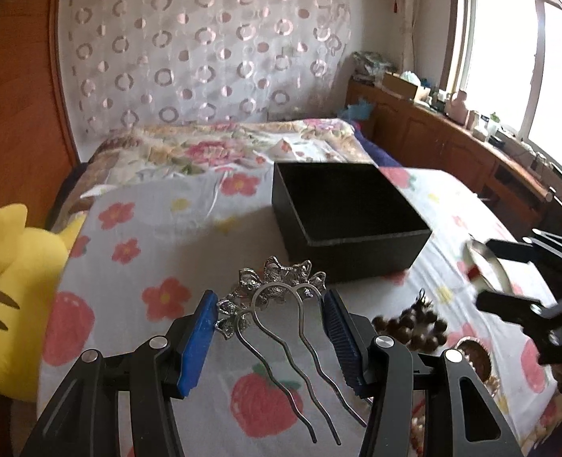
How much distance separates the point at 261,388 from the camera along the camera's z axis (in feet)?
0.469

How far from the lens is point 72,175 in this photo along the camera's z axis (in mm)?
762

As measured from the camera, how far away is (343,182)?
284 millimetres

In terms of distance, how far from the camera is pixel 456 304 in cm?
20.3

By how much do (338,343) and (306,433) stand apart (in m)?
0.092

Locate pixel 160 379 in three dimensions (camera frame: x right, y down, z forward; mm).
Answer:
(-36, 46, 57)

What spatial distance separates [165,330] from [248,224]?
0.467 ft

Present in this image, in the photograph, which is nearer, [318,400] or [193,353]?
[193,353]

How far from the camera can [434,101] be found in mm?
1413

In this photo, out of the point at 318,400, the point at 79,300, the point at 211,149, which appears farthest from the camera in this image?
the point at 211,149

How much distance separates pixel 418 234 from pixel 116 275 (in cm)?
28.3

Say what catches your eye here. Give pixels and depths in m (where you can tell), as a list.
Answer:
- silver hair comb (273, 281): 0.128 m
- strawberry-and-flower bedspread (160, 241): 0.236 m
- yellow plush toy (13, 300)
- open black box (352, 249): 0.184 m

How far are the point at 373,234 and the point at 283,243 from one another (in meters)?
0.104

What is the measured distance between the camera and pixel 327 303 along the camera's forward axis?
114 mm

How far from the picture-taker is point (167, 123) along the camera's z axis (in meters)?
1.702

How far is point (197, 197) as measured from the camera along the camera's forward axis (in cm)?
29.6

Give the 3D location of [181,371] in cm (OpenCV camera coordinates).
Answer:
(-3.2, 4.6, 6.5)
